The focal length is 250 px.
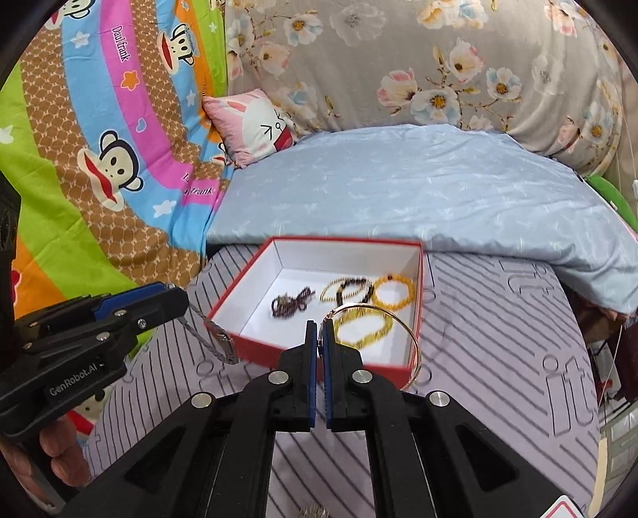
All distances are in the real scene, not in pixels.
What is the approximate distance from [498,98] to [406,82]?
40.9 cm

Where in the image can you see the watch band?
(211,339)

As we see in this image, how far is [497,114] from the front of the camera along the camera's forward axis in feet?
2.28

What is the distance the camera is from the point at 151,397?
0.25m

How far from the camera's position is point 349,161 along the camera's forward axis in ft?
2.32

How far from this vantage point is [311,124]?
1.02 metres

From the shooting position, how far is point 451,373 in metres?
0.22

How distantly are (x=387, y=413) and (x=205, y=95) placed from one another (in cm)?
107.8

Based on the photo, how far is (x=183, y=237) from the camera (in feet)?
1.63

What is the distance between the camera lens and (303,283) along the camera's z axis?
0.38 metres

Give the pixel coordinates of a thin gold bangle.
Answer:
(414,342)

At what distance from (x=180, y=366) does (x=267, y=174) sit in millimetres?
616

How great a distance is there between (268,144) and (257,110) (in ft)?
0.54

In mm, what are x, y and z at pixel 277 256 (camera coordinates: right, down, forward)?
(-70, -19, 406)

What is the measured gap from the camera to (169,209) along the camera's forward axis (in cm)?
50.2

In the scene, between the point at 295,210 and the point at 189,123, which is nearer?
the point at 295,210

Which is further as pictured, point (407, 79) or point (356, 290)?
point (407, 79)

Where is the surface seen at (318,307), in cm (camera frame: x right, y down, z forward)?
(-0.2, 5.4, 33.7)

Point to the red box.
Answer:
(239,295)

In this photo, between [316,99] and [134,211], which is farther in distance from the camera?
[316,99]
